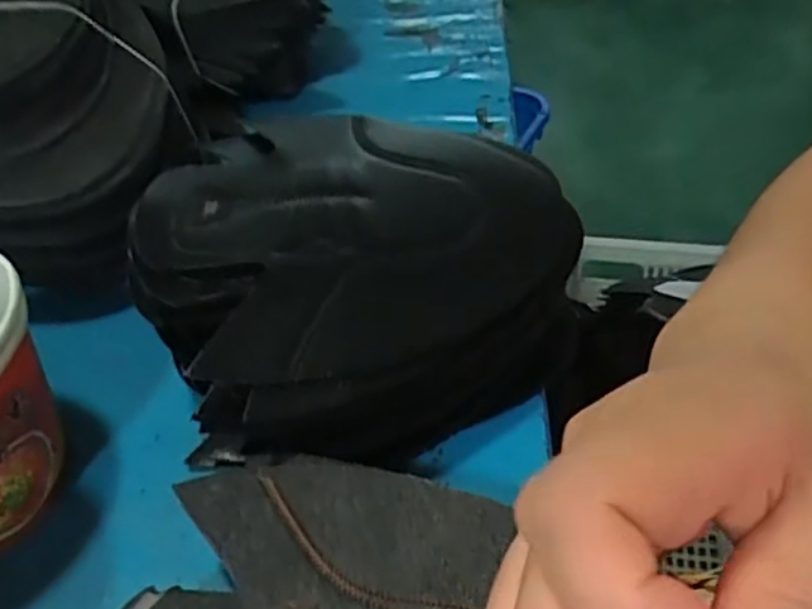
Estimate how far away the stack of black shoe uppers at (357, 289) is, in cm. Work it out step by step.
Edge pixels: (129, 244), (583, 244)
Real span ~ 21.5 cm
Apparent span = 583 - 129 = 454 px
Focal length ~ 770 px
Depth = focal length * real span / apparent span = 770 * 21.5 / 454 = 36.5 cm
